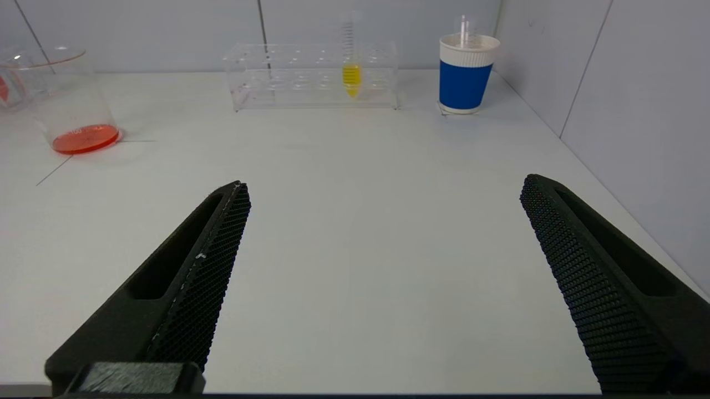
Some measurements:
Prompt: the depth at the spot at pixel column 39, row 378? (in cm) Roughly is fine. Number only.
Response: 21

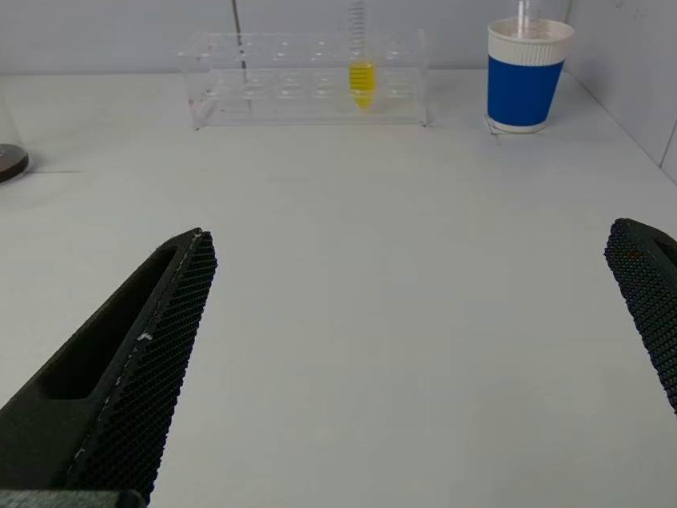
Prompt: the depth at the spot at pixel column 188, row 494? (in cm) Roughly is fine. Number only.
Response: 23

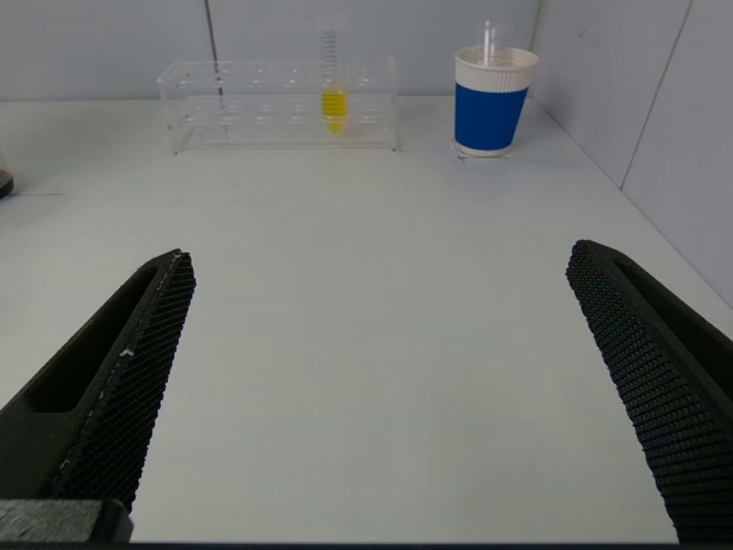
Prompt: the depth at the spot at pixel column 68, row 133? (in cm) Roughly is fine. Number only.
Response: 56

